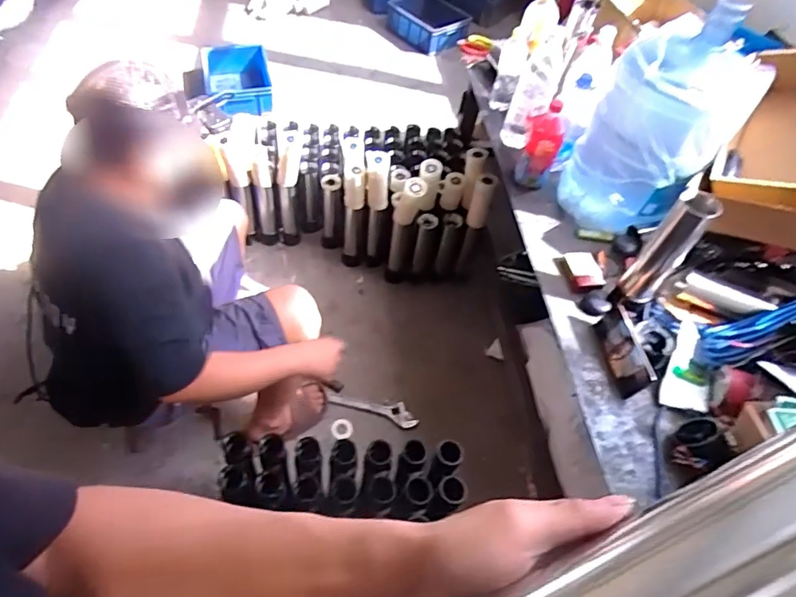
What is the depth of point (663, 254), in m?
0.962
